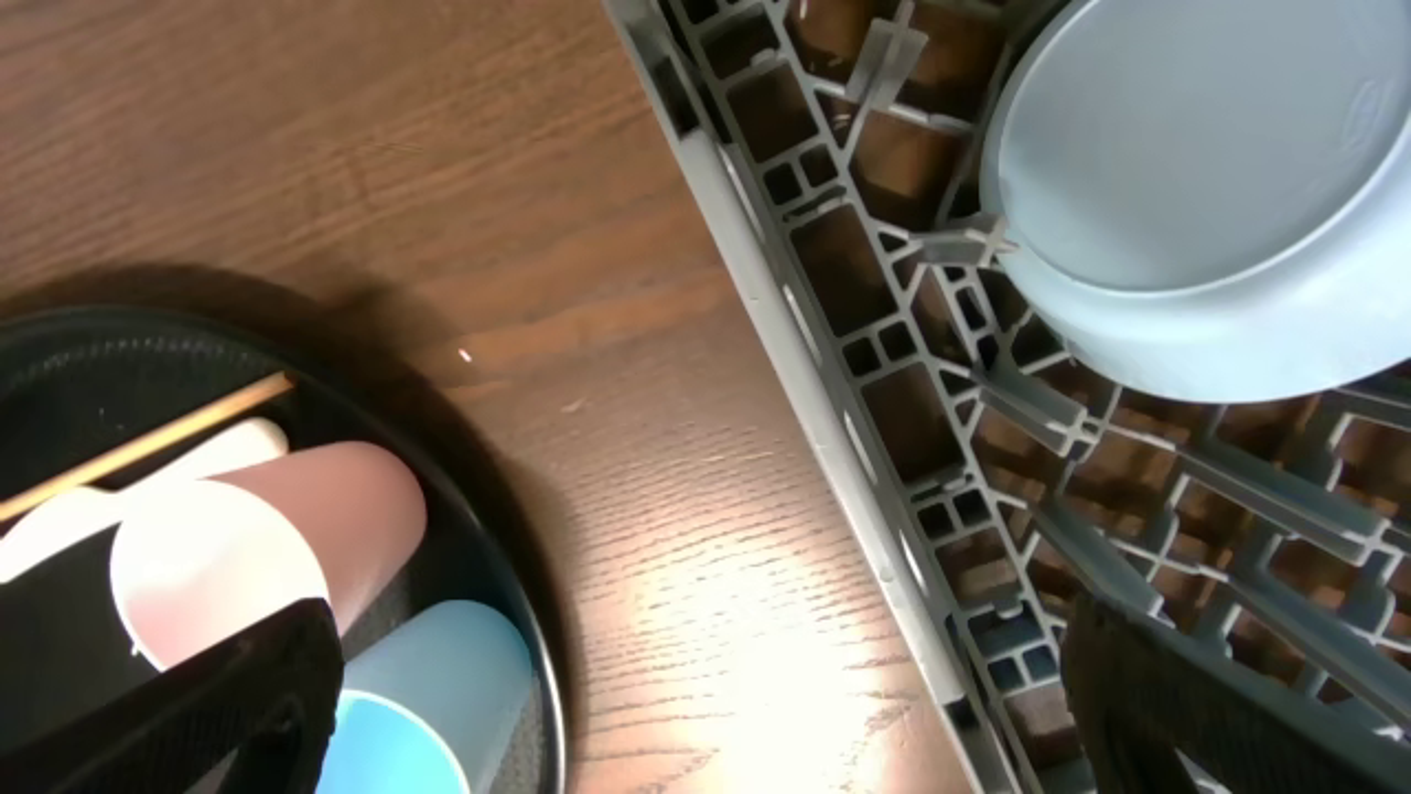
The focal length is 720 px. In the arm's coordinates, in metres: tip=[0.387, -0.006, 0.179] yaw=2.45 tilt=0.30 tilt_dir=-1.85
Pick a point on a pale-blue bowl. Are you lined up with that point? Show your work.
Pale-blue bowl: at (1213, 199)
Going straight down, the gripper lands at: (760, 407)
Error right in the image ≈ 0.102 m
Error up in the image ≈ 0.066 m
Image right, in the arm's axes = (cos(yaw), sin(yaw)) = (cos(2.45), sin(2.45)) = (-0.770, 0.638)
Image up, in the arm's axes = (-sin(yaw), cos(yaw)) = (-0.638, -0.770)
Move = error right × image right + error up × image up = 0.102 × (-0.770, 0.638) + 0.066 × (-0.638, -0.770) = (-0.121, 0.014) m
Target = tip + move = (0.387, -0.006) + (-0.121, 0.014) = (0.266, 0.008) m
Length of the move = √((-0.121)² + 0.014²) = 0.122 m
Lined up (within 0.02 m)? 0.122 ≥ 0.02, so no
